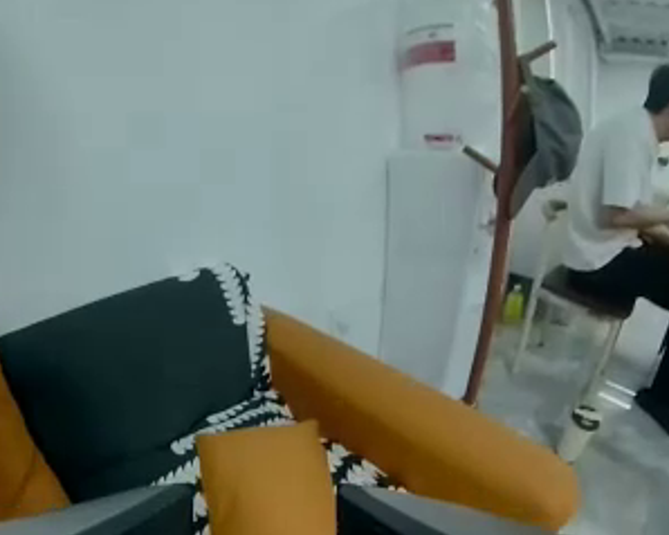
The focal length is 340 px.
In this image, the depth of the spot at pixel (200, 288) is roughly 583 mm.
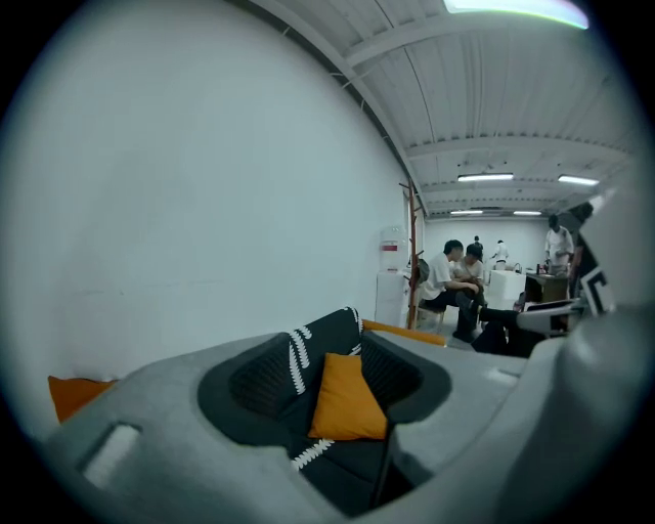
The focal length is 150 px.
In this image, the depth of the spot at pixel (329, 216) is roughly 920 mm.
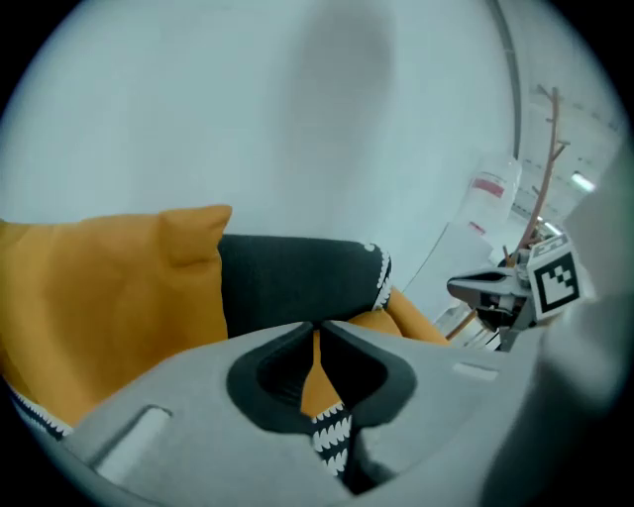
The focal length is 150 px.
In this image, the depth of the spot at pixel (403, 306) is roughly 407 mm.
